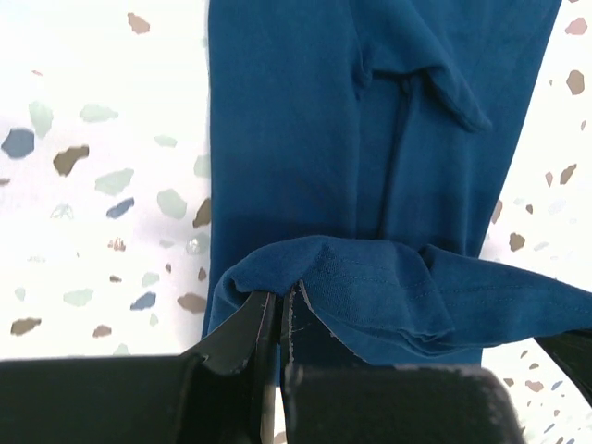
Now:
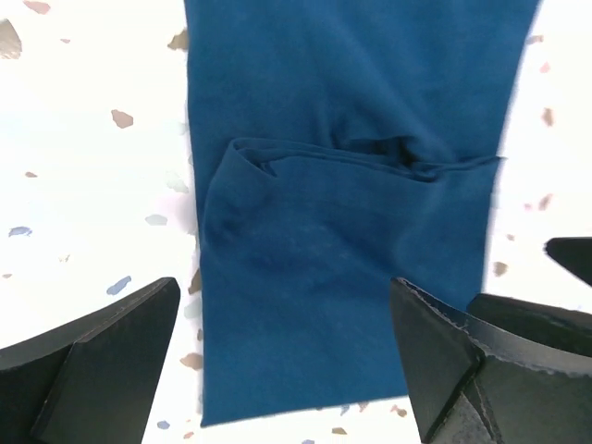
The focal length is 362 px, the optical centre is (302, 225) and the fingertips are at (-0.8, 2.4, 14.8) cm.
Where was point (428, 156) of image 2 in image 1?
[454, 93]
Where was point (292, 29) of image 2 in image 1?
out of view
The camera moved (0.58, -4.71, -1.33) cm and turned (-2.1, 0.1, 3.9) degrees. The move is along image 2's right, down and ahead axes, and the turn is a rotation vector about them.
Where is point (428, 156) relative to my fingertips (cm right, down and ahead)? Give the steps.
Match in image 1: (454, 93)
Lens distortion: small
With the camera's turn undone = (454, 93) rotated by (2.1, -0.1, -3.9) degrees = (446, 68)
Disparity in y = 68 − 156 = -88 px
Pixels from centre = 68 − 225 = -157 px
Depth = (focal length × move down − pixels from centre × move ahead) / disparity = (362 × (-4.71) − (-157) × (-1.33)) / (-88) = (-1705.02 − 208.81) / (-88) = -1913.83 / (-88) = 21.7 cm
Right of the camera = (x − centre x) × depth / focal length = (428 − 302) × 21.7 / 362 = 7.6 cm
Down from the camera = (y − centre y) × depth / focal length = (156 − 225) × 21.7 / 362 = -4.1 cm
From the fingertips = (right, down, depth) − fingertips = (7.6, -4.1, 21.7) − (-0.8, 2.4, 14.8) = (8.4, -6.5, 6.9) cm
Would closing now pinch that exact spot? no
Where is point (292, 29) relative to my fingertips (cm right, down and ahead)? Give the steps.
Match in image 1: out of view, so can't triangulate
Depth ≈ 18.8 cm
Right of the camera = (x − centre x) × depth / focal length = (292 − 302) × 18.8 / 362 = -0.5 cm
Down from the camera = (y − centre y) × depth / focal length = (29 − 225) × 18.8 / 362 = -10.2 cm
From the fingertips = (right, down, depth) − fingertips = (-0.5, -10.2, 18.8) − (-0.8, 2.4, 14.8) = (0.3, -12.6, 4.0) cm
Would closing now pinch that exact spot? no
